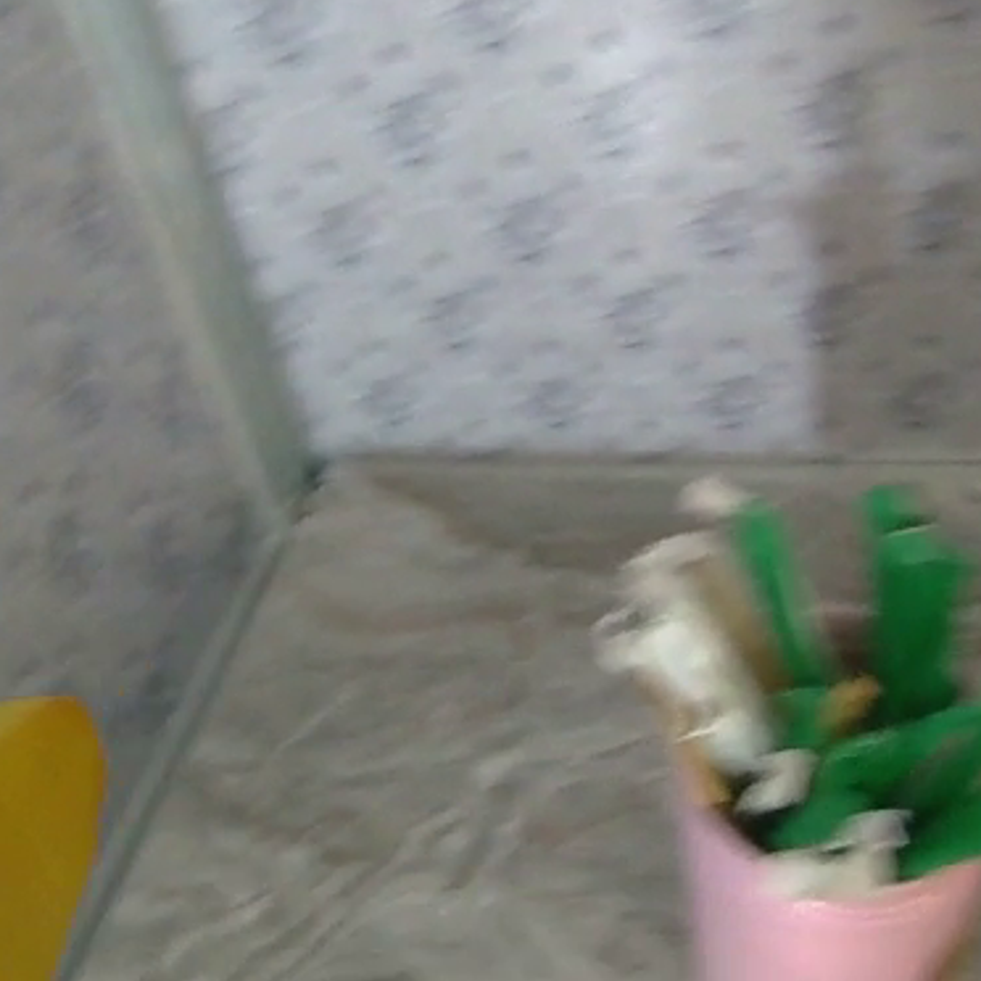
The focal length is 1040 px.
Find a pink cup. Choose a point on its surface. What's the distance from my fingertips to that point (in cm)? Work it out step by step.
Where the fingertips would meet: pixel (610, 749), depth ≈ 9.3 cm
Pink cup: pixel (760, 940), depth ≈ 32.9 cm
Ahead = object depth − fingertip depth = 32.9 − 9.3 = 23.6 cm
Right of the fingertips ≈ 5.2 cm
Down from the fingertips ≈ 15.1 cm
Straight-line distance = √(ahead² + right² + down²) = √(23.6² + 5.2² + 15.1²) = 28.5 cm
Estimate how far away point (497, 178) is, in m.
0.594
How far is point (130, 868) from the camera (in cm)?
48.8
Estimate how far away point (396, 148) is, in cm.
59.0
